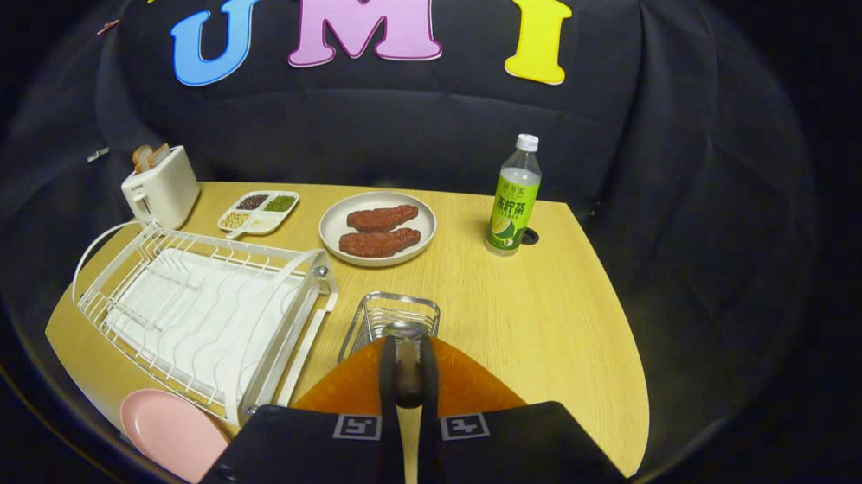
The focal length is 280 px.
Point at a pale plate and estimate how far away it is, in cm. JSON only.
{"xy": [333, 232], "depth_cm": 47.4}
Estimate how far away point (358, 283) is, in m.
0.38
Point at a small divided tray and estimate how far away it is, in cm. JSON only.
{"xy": [259, 212], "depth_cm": 50.9}
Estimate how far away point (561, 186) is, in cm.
68.7
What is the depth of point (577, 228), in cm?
49.9
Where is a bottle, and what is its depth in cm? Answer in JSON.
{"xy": [516, 196], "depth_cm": 36.8}
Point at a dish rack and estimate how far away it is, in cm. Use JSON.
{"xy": [196, 314], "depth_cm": 29.3}
